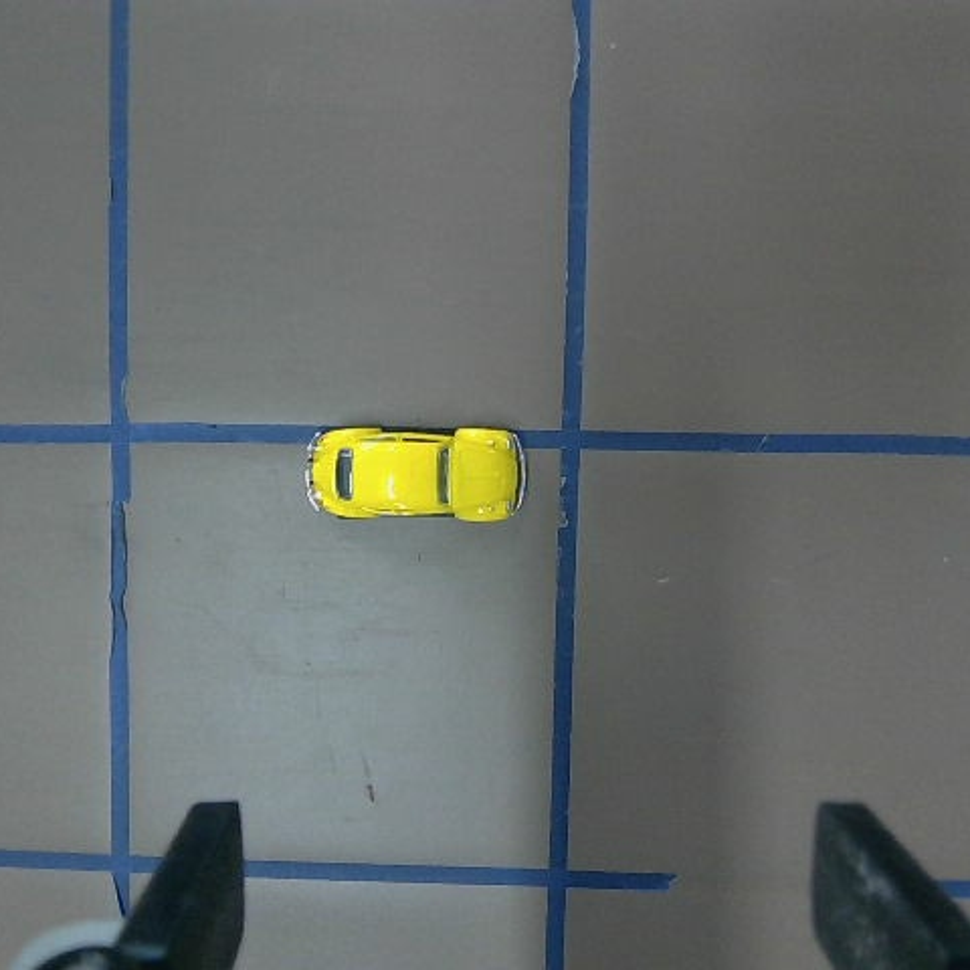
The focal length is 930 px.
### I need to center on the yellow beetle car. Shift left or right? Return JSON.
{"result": "left"}

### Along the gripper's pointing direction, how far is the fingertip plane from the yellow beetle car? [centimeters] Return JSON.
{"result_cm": 30.6}

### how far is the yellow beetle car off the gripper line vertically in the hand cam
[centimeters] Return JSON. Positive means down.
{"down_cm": -3.2}

